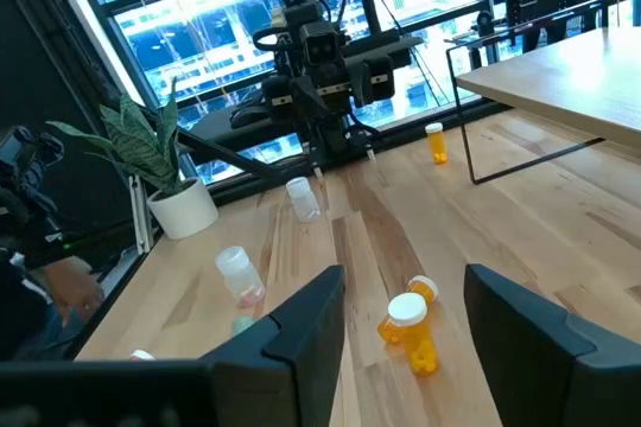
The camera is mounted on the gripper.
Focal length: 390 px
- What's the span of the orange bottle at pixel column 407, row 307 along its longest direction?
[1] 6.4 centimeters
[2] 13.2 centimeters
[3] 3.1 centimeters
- 1
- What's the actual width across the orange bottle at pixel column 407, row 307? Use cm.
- 2.2 centimeters
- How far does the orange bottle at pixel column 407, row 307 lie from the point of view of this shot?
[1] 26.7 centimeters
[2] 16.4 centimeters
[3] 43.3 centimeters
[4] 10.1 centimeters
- 1
